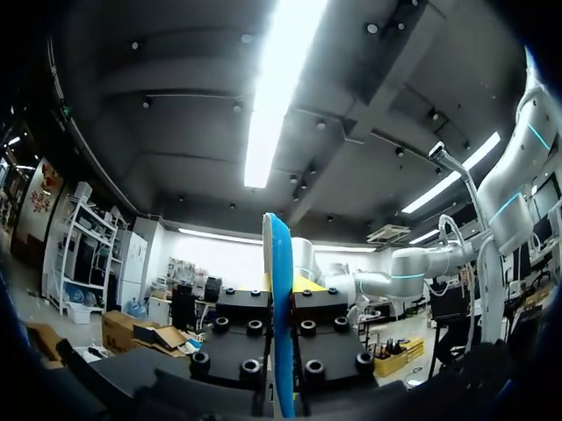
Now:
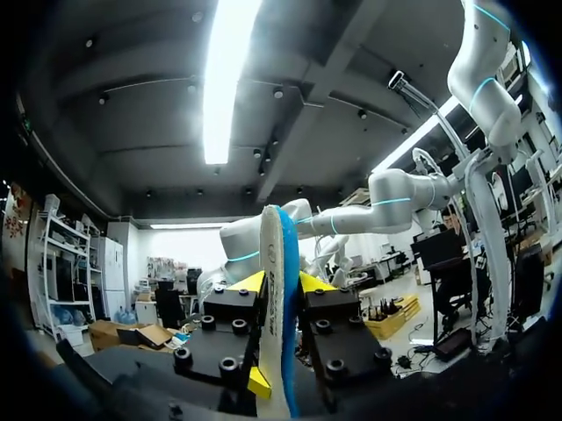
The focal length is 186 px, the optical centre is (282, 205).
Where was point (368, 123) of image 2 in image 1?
[404, 161]
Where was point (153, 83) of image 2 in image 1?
[199, 97]
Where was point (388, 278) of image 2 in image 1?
[401, 316]
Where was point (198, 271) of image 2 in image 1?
[219, 281]
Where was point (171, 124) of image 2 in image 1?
[214, 138]
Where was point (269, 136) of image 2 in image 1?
[307, 164]
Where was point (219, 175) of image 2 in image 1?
[254, 194]
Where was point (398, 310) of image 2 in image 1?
[402, 351]
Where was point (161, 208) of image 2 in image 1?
[191, 214]
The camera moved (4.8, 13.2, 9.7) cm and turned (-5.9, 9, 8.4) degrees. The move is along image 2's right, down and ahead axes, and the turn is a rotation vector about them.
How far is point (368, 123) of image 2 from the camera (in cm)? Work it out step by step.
Match in image 1: (404, 161)
Lens distortion: too large to triangulate
Depth by eye ≈ 317.7 cm
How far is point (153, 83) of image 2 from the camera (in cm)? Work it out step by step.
Match in image 1: (199, 97)
Lens distortion: too large to triangulate
Depth by eye ≈ 166.5 cm
